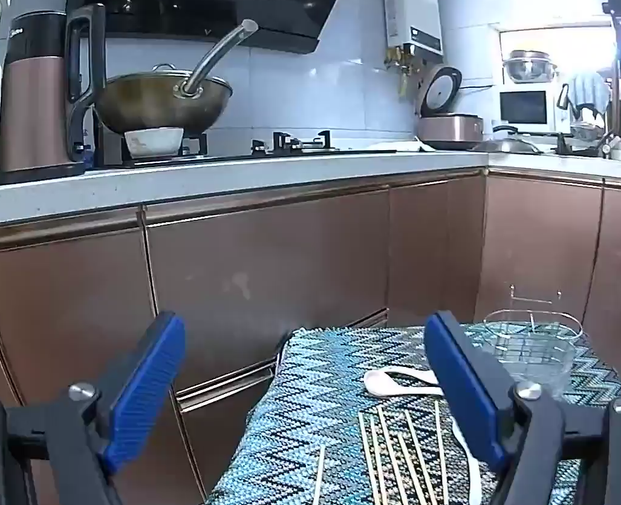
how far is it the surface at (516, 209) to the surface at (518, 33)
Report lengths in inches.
42.9 in.
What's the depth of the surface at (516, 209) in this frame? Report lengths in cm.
115.5 cm.
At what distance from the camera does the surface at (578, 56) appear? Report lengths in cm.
126.4 cm.
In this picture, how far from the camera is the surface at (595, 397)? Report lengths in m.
0.421 m.
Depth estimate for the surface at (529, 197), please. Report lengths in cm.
110.7 cm.
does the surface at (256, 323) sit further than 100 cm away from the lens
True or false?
False.
